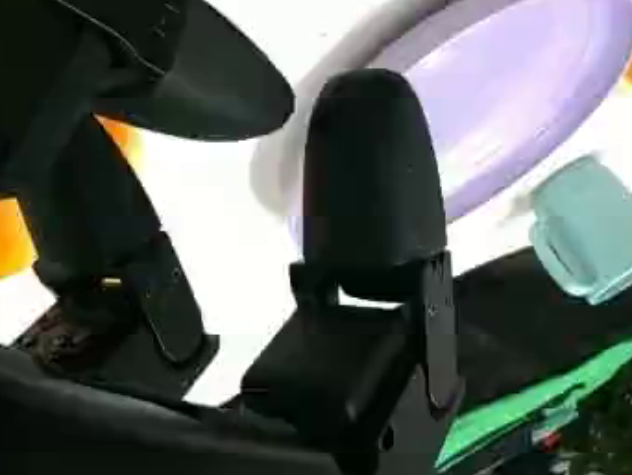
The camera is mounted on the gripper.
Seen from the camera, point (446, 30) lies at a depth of 0.264 meters.
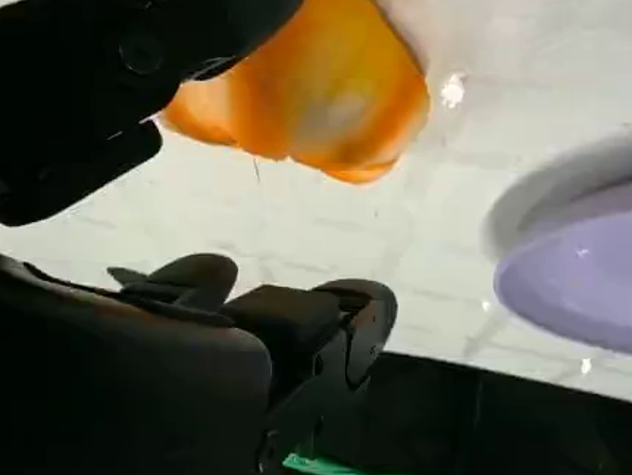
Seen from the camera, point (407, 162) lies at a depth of 0.262 meters.
